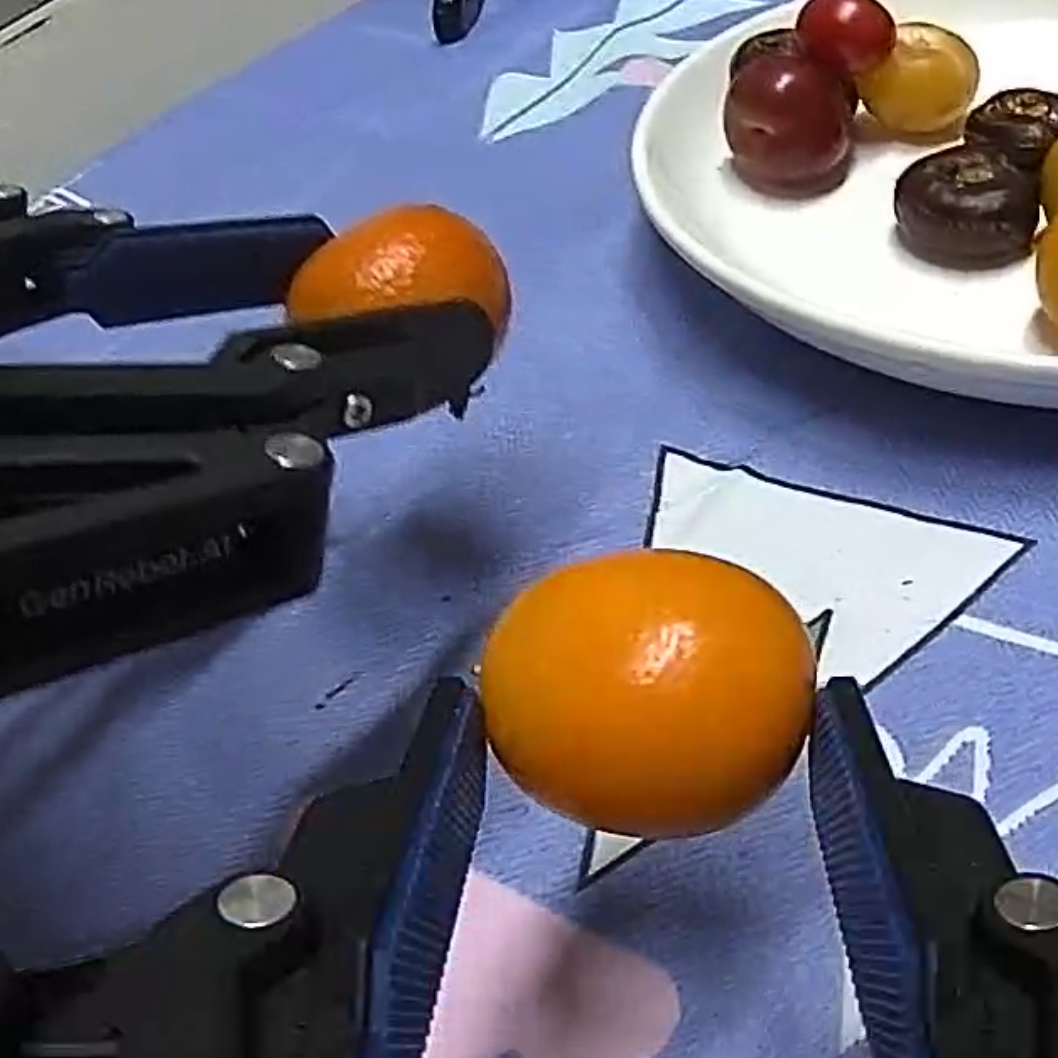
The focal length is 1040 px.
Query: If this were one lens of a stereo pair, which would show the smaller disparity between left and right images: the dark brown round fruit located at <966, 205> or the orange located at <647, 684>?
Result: the dark brown round fruit
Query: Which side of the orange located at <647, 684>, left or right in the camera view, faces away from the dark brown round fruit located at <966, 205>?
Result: left
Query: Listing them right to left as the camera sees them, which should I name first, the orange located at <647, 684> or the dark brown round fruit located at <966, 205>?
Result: the dark brown round fruit
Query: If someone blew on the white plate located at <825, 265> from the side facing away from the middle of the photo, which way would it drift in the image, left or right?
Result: left
